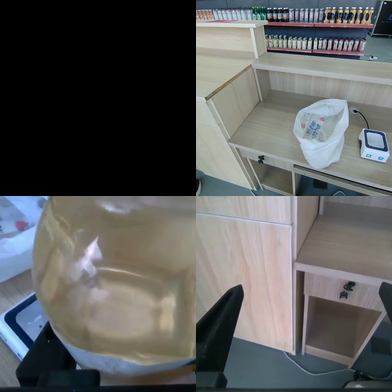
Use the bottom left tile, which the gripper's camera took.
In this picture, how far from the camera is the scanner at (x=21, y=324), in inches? approximately 11.7 inches
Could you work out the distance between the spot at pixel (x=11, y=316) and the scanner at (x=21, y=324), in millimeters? approximately 21 millimeters
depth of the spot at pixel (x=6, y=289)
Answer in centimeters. approximately 36.8 centimeters
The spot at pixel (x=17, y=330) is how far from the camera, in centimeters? approximately 29.2 centimeters
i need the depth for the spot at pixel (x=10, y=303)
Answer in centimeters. approximately 35.8 centimeters
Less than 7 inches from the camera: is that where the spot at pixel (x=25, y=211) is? no
